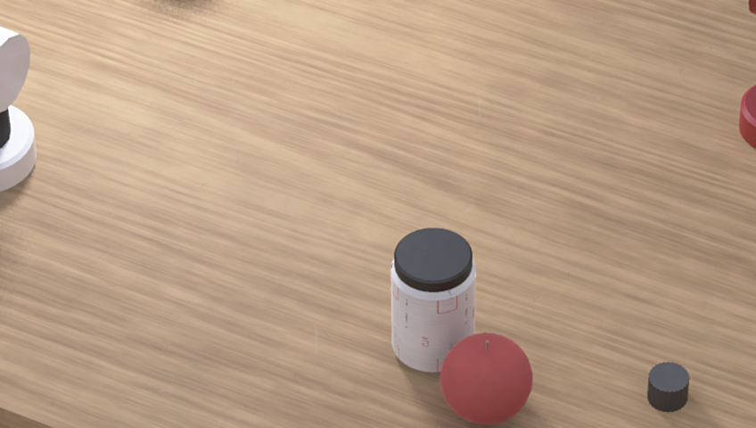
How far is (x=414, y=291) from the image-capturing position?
2706 millimetres

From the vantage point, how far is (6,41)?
2850 mm

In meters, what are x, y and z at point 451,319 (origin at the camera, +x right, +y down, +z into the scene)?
(0.064, 0.092, 2.724)

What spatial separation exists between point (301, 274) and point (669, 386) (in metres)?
0.365

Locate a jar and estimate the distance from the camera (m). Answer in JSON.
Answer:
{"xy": [431, 296], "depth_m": 2.703}

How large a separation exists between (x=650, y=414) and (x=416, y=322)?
220 millimetres

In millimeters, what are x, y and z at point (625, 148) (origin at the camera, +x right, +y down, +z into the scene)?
(236, -62, 2977)

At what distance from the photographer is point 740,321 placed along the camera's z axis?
9.233ft

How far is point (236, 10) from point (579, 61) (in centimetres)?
34.8

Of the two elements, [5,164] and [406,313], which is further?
[5,164]

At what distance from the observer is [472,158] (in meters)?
2.970

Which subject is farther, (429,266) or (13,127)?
(13,127)

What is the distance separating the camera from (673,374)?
273.3 centimetres

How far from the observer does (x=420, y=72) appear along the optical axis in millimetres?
3058

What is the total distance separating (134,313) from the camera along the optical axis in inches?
111.46

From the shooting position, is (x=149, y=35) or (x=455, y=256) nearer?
(x=455, y=256)

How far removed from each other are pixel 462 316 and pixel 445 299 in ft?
0.113

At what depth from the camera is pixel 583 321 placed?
2817 millimetres
